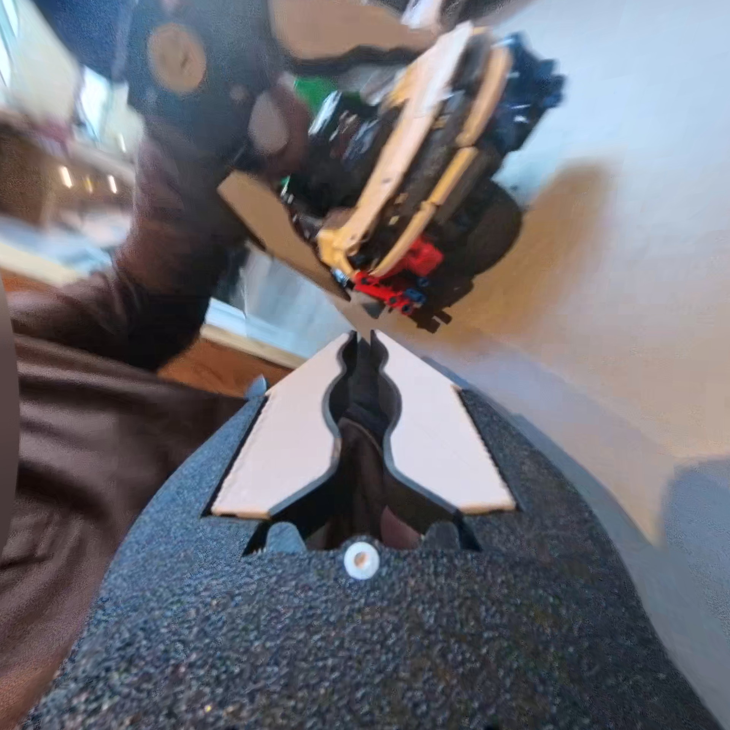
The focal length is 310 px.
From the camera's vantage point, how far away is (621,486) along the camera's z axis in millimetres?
89

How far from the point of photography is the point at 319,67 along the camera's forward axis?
0.556ft

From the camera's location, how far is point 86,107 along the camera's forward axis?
366.3 centimetres

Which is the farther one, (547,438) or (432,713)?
(547,438)

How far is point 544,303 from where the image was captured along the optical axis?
0.425 feet

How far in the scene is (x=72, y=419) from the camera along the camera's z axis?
0.239 metres

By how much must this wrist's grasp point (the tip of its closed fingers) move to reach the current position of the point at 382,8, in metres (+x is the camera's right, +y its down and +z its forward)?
(0.009, -0.170, 0.005)

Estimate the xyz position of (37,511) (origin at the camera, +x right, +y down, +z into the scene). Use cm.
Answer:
(-19.7, 8.9, 18.5)

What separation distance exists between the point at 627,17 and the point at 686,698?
0.249 metres

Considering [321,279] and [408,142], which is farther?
[321,279]

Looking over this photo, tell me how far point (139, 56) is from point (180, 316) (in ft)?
1.020

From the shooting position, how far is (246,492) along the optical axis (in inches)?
2.62

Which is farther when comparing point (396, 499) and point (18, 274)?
point (18, 274)

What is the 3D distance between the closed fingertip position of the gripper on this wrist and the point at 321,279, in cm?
7.4

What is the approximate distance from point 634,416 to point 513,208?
10.6 centimetres

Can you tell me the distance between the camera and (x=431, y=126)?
0.429 ft

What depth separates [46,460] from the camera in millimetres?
204

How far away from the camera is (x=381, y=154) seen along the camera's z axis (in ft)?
0.513

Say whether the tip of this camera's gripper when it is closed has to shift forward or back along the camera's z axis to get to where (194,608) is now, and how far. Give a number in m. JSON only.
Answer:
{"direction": "back", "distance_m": 0.107}

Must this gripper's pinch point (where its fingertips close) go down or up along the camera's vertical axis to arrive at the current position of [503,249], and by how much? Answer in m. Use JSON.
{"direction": "up", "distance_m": 0.044}

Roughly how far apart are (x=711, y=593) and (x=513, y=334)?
9.4cm

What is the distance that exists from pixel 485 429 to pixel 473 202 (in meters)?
0.113

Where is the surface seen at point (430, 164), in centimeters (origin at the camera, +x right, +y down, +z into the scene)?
(2.8, -8.4, 12.8)

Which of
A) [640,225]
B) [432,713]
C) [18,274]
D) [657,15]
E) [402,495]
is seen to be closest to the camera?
[432,713]

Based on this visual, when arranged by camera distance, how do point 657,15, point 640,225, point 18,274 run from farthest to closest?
1. point 18,274
2. point 657,15
3. point 640,225

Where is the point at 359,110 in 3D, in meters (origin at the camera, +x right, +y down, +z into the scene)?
(-0.003, -0.168, 0.203)

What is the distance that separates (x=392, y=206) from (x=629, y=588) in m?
0.146
